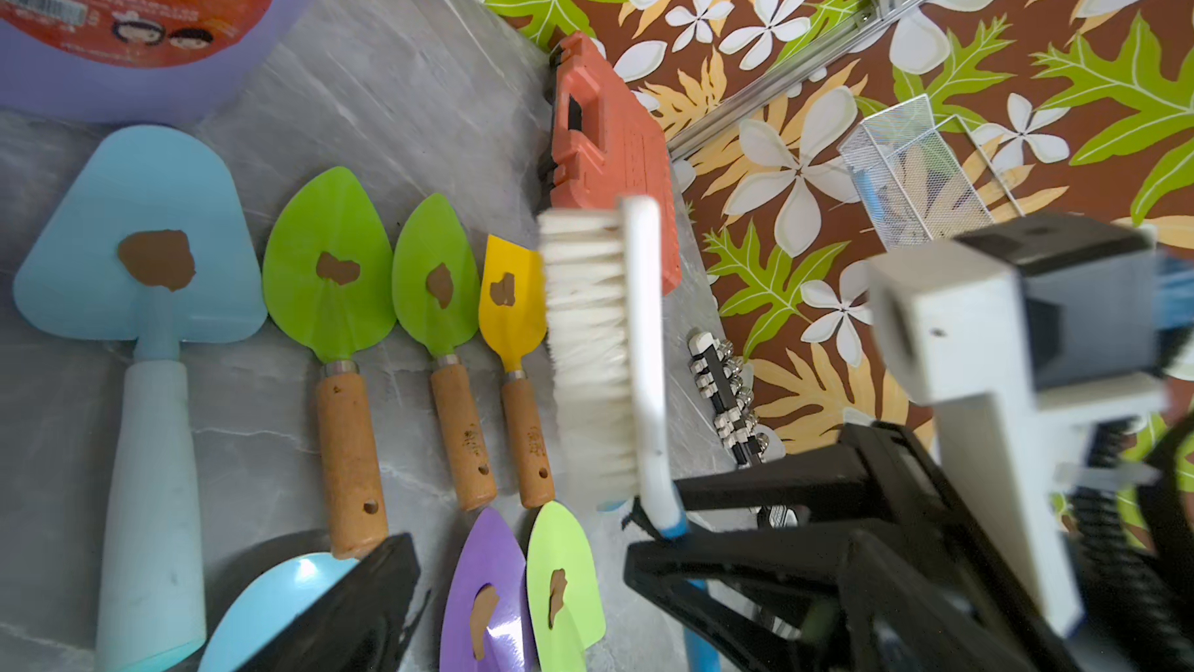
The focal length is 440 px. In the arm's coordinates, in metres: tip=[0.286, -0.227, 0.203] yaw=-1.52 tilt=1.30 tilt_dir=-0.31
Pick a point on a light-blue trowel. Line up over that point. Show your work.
Light-blue trowel: pixel (139, 196)
Where the gripper would land: (272, 616)
Error right in the image ≈ -0.115 m
Error up in the image ≈ 0.133 m
Image right, in the arm's axes = (cos(yaw), sin(yaw)) = (cos(-1.52), sin(-1.52)) = (0.051, -0.999)
Image up, in the arm's axes = (-sin(yaw), cos(yaw)) = (0.999, 0.051)
Move = error right · image right + error up · image up = -0.115 · (0.051, -0.999) + 0.133 · (0.999, 0.051) = (0.127, 0.122) m
Target = tip + move = (0.286, -0.227) + (0.127, 0.122) = (0.413, -0.105) m
Length of the move = √(0.127² + 0.122²) = 0.176 m
Lined up before moving (within 0.02 m)? 0.176 ≥ 0.02, so no
